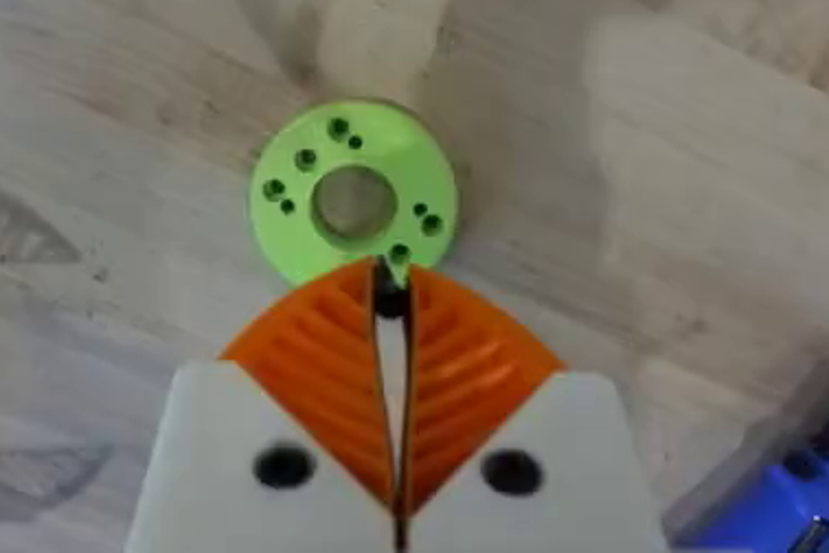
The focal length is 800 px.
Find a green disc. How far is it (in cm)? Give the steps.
Location: (354, 134)
Edges: (251, 193), (457, 193)
Apparent span = 457 − 251 = 206 px
True span ≈ 8.6 cm
Depth = focal length × true span ÷ apparent span = 800 × 8.6 ÷ 206 = 33.4 cm
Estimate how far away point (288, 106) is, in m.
0.343
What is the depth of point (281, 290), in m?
0.373
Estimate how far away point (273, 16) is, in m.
0.331
